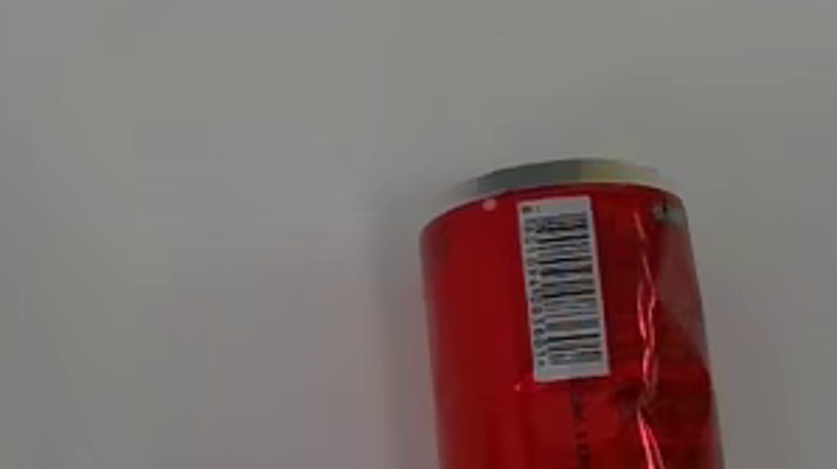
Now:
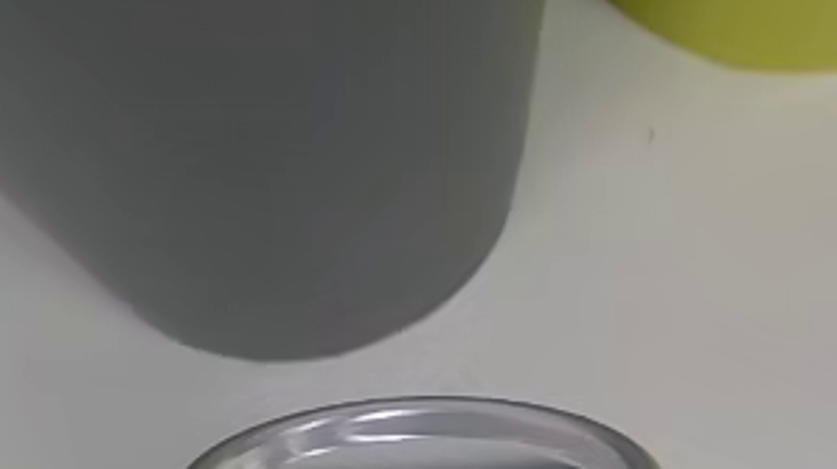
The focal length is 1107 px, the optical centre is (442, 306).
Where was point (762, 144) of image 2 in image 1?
out of view
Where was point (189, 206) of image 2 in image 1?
out of view
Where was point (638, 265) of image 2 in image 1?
out of view
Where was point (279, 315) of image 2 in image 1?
out of view
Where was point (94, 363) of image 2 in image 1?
out of view
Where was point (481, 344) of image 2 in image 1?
out of view
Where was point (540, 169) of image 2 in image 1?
out of view
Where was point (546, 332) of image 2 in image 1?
out of view
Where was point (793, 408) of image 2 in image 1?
out of view
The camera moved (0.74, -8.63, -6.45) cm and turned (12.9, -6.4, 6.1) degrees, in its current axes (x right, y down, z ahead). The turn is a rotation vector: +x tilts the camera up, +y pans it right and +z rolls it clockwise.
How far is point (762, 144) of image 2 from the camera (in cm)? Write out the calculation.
Same point in image 1: out of view, so can't triangulate
Depth ~ 39.2 cm
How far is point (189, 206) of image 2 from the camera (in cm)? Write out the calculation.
Same point in image 1: out of view, so can't triangulate
Depth ~ 25.6 cm
